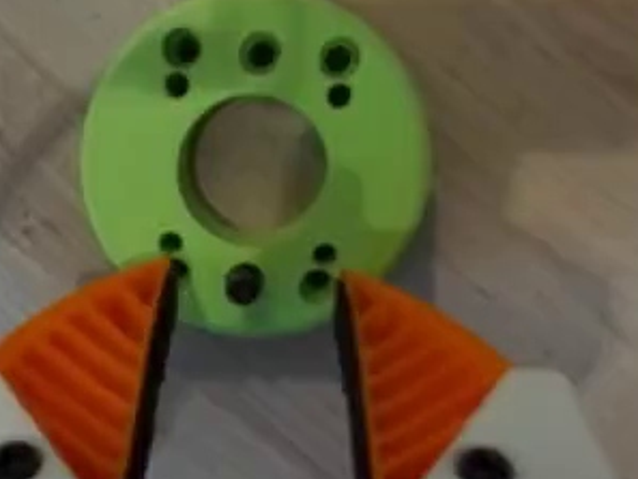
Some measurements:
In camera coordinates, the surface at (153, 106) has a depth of 0.197 m.
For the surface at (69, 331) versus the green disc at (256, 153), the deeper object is the green disc at (256, 153).
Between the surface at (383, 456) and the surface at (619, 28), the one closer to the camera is the surface at (383, 456).
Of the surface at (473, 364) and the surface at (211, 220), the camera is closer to the surface at (473, 364).
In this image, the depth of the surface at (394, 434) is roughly 0.157 m.
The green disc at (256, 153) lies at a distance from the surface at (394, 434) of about 0.092 m.
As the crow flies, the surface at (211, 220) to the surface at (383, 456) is 0.087 m.
